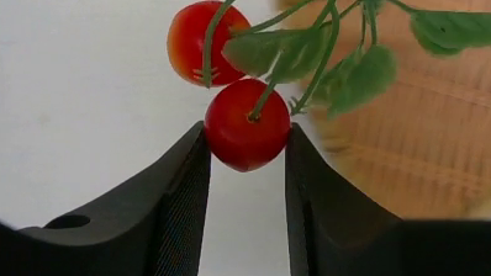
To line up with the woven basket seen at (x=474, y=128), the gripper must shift right.
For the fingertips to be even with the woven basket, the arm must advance 5 centimeters.
